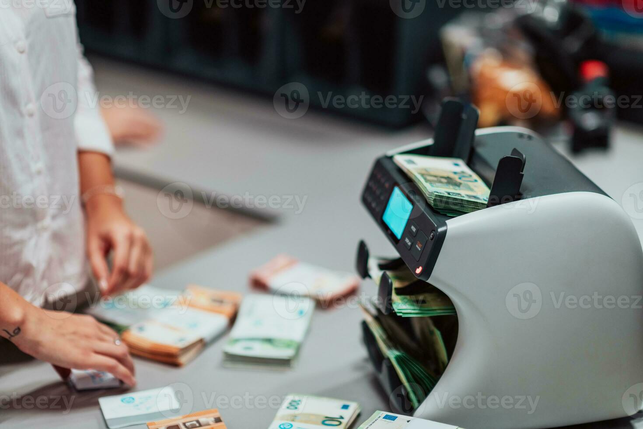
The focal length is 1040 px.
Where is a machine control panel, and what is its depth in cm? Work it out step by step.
Position in the image: (404, 216)
Edges: (375, 164), (433, 266)
Apparent span = sqrt((433 - 375)^2 + (266 - 164)^2) = 117 px
Actual span: about 14.2 cm
Distance = focal length * actual span / apparent span = 1040 * 14.2 / 117 = 126.2 cm
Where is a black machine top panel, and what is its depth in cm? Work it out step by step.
Position in the image: (485, 164)
Edges: (375, 220), (562, 157)
Apparent span = sqrt((562 - 375)^2 + (220 - 157)^2) = 197 px
Actual span: about 24.4 cm
Distance = focal length * actual span / apparent span = 1040 * 24.4 / 197 = 128.8 cm
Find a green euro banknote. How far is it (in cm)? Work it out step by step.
Position in the image: (401, 360)
Edges: (361, 305), (425, 396)
Apparent span = sqrt((425 - 361)^2 + (396 - 305)^2) = 111 px
Actual span: about 14.0 cm
Distance = focal length * actual span / apparent span = 1040 * 14.0 / 111 = 131.2 cm
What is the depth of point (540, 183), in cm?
124.0
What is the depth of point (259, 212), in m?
1.905
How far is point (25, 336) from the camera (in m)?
1.281
